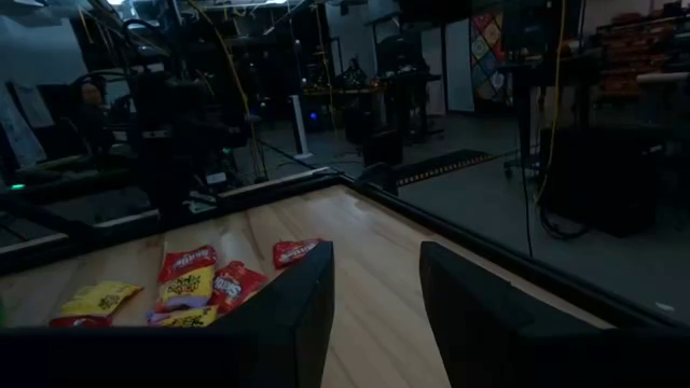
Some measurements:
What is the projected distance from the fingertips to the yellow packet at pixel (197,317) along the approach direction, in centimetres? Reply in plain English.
The fingertips would draw level with the yellow packet at pixel (197,317) after a forward move of 22.0 cm.
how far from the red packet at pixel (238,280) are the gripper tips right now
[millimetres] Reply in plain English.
The distance from the fingertips to the red packet at pixel (238,280) is 372 mm.
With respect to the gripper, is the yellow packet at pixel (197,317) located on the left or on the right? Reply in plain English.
From the hand's current position, the yellow packet at pixel (197,317) is to the left.
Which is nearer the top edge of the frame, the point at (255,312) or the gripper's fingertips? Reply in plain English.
The gripper's fingertips are nearer the top of the frame than the point at (255,312).
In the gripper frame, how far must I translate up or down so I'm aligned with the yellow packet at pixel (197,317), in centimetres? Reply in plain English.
In the gripper frame, the vertical correction needed to align with the yellow packet at pixel (197,317) is 20.8 cm down.
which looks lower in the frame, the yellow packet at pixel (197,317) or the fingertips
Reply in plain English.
In the frame, the yellow packet at pixel (197,317) appears lower than the fingertips.
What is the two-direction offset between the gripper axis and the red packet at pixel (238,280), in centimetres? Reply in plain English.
In the gripper's frame, pointing the fingers straight at the red packet at pixel (238,280) calls for a shift of 14.8 cm left and 19.8 cm down.
